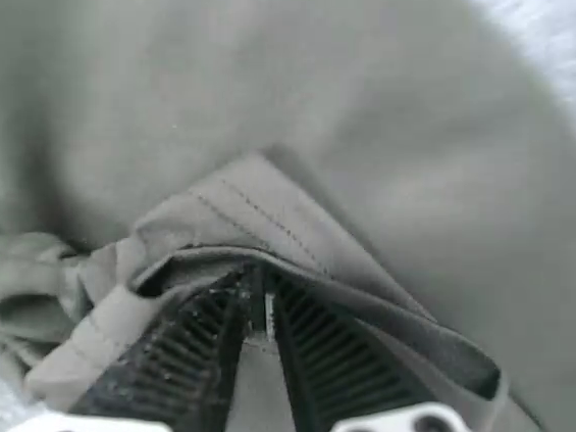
the point at (x=210, y=368) camera distance:
9.4 centimetres
the point at (x=569, y=240) camera distance:
12.2 centimetres
farther of the point at (x=525, y=333) and the point at (x=154, y=411):
the point at (x=525, y=333)
estimated depth of the point at (x=152, y=244):
12.9 centimetres
shallower of the point at (x=473, y=41) and the point at (x=562, y=402):
the point at (x=473, y=41)
3D dist the point at (x=562, y=402) to the point at (x=154, y=411):
12.4 centimetres
line length the point at (x=473, y=41) to the point at (x=210, y=368):
9.2 centimetres
